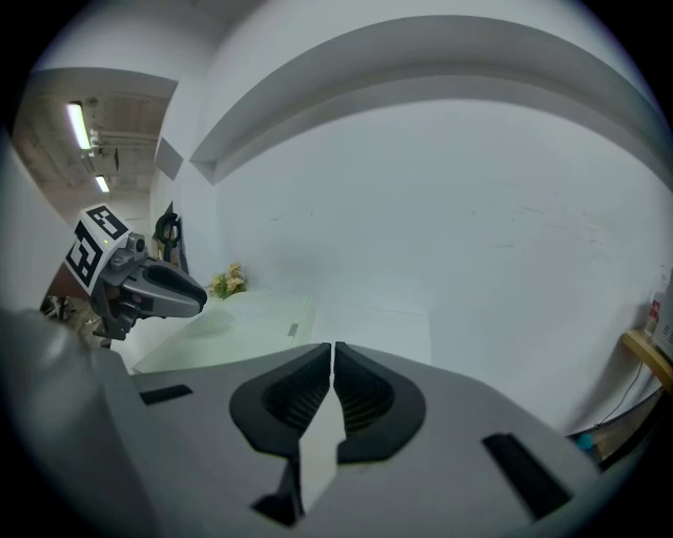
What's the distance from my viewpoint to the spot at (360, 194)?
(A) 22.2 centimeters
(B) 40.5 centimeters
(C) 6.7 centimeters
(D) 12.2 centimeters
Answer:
B
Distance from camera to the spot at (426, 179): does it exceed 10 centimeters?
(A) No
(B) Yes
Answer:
B
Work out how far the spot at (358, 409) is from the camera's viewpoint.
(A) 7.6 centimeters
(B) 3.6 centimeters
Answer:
A
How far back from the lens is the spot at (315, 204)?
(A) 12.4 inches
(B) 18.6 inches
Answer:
B
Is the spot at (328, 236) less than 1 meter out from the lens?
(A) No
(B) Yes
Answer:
B
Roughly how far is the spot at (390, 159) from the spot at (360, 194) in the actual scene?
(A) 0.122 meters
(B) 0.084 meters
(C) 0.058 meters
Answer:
A
